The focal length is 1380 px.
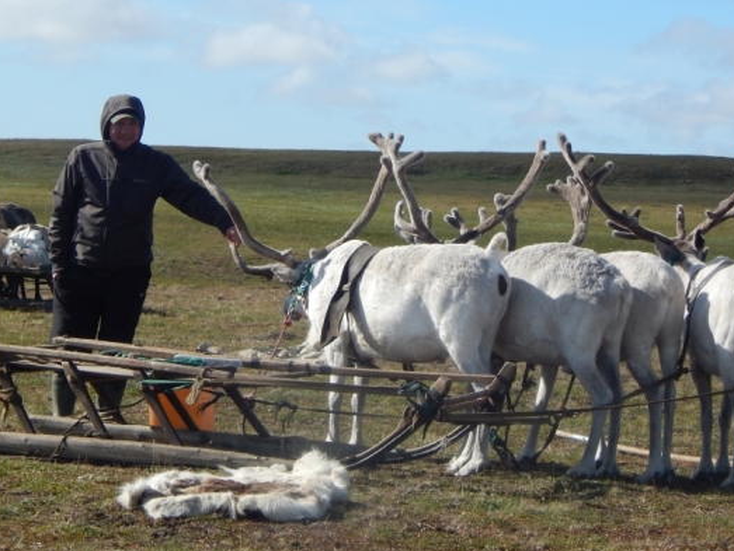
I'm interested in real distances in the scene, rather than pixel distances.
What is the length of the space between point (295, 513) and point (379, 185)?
4724mm

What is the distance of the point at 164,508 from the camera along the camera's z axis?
7.35 meters

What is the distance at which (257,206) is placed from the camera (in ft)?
171

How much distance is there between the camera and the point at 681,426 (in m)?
12.5

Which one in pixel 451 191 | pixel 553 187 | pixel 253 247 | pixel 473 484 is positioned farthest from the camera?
pixel 451 191

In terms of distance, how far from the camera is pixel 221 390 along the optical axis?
9.07 metres

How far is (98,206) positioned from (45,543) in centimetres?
310

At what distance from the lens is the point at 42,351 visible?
8680 mm

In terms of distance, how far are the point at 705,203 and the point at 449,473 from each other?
2288 inches

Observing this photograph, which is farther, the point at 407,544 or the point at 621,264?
the point at 621,264

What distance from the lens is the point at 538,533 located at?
7.53 metres

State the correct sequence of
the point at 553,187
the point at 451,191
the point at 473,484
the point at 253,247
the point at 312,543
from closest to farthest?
the point at 312,543
the point at 473,484
the point at 253,247
the point at 553,187
the point at 451,191

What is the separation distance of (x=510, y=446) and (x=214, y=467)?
3.43 meters

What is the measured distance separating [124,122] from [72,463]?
2.26 metres

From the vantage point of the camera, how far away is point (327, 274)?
10.1m

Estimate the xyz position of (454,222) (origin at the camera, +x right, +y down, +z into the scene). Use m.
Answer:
(0.78, -0.48, 12.37)

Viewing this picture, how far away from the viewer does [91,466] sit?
870 centimetres

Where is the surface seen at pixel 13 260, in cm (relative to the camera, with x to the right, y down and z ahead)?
(-558, -25, 2208)

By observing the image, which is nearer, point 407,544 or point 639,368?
point 407,544

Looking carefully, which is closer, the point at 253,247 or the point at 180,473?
the point at 180,473

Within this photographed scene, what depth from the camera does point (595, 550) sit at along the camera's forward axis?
23.5 feet

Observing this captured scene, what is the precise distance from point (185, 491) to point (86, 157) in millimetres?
2789

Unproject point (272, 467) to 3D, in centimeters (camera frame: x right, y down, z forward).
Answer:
(-55, 113, 818)
